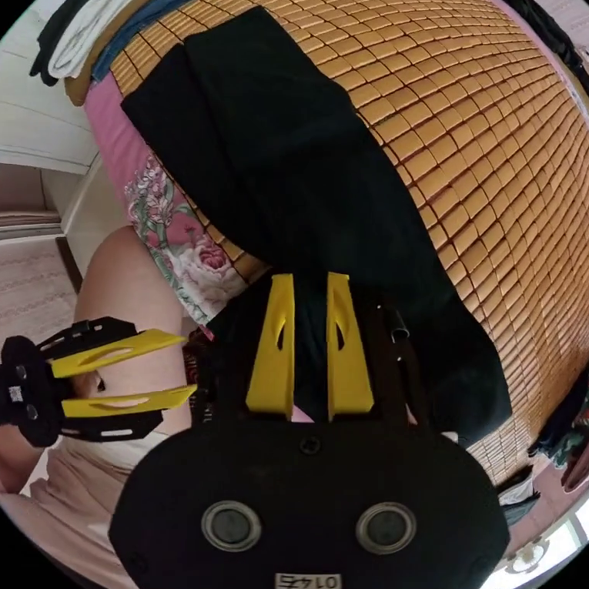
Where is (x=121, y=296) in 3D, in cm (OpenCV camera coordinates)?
(-23.6, 0.7, 24.3)

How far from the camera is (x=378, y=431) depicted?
0.048 meters

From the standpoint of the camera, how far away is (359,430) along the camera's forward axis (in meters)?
0.049

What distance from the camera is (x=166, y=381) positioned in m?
0.293

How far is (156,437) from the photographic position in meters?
0.270

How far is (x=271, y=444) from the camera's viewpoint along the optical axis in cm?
4.7

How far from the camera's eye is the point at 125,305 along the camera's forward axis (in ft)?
0.809

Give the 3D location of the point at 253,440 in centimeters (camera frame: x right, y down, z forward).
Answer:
(-1.1, 3.8, 4.8)

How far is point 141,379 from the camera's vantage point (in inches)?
10.17

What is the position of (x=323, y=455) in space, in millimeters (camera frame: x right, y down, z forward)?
(6, 39, 45)

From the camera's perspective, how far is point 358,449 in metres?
0.045

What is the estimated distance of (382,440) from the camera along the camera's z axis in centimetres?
4.5
